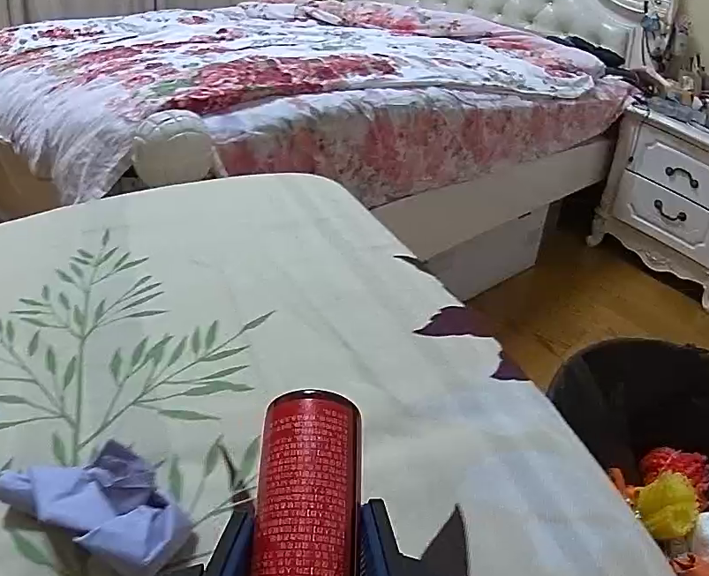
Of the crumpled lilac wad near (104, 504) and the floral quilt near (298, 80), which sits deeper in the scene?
the floral quilt

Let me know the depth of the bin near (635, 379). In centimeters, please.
roughly 41.3 centimeters

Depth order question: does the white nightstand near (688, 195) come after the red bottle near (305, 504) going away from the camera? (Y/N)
Y

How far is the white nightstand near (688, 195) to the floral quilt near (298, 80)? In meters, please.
roughly 1.404 meters

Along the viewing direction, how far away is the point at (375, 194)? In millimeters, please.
roughly 913 millimeters

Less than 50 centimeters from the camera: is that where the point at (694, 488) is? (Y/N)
Y

